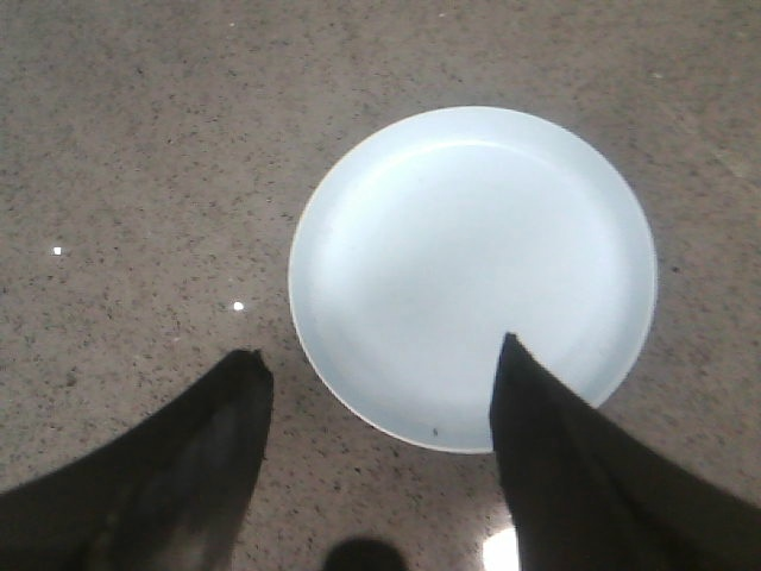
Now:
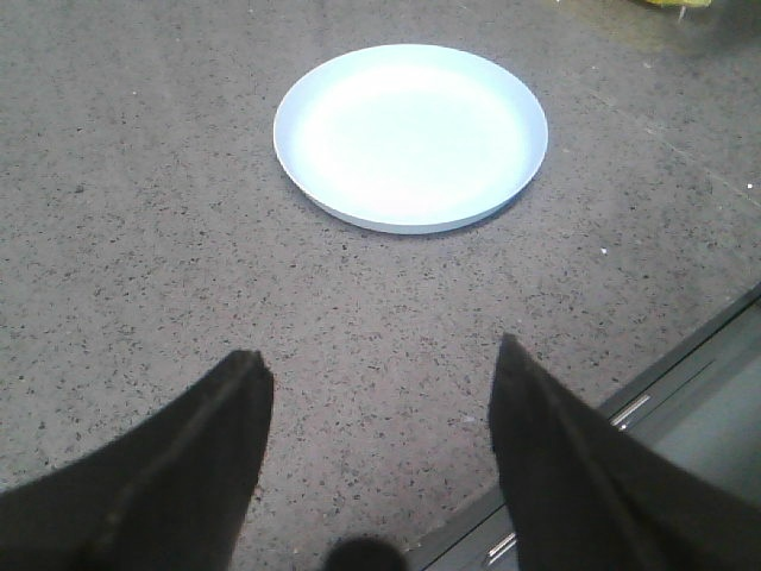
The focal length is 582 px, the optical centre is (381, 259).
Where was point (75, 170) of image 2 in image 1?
[61, 348]
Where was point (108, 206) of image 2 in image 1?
[111, 405]
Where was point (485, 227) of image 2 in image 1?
hidden
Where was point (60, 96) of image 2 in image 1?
[16, 218]
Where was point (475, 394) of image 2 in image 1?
out of view
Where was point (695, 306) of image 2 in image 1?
out of view
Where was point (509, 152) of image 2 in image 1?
[598, 292]
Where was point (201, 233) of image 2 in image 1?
hidden
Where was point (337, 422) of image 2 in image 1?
out of view
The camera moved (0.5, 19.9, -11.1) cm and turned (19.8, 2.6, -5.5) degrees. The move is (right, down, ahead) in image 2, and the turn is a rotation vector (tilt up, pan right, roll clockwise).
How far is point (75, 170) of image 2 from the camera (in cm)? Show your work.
In image 1: (61, 348)
Lens distortion: small
Without the rotation = (61, 348) rotated by (-19.8, -2.6, 5.5) degrees = (-33, 541)
Disparity in y = 541 - 170 = 371 px
Pixels from centre = 541 - 259 = 282 px
Depth = (focal length × move down - pixels from centre × move ahead) / disparity = (582 × 19.9 - 282 × (-11.1)) / 371 = (11581.8 - (-3130.2)) / 371 = 14712 / 371 = 39.7 cm
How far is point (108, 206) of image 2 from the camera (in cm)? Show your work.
In image 1: (111, 405)
Lens distortion: small
Without the rotation = (111, 405) rotated by (-19.8, -2.6, 5.5) degrees = (5, 621)
Disparity in y = 621 - 206 = 415 px
Pixels from centre = 621 - 259 = 362 px
Depth = (focal length × move down - pixels from centre × move ahead) / disparity = (582 × 19.9 - 362 × (-11.1)) / 415 = (11581.8 - (-4018.2)) / 415 = 15600 / 415 = 37.6 cm
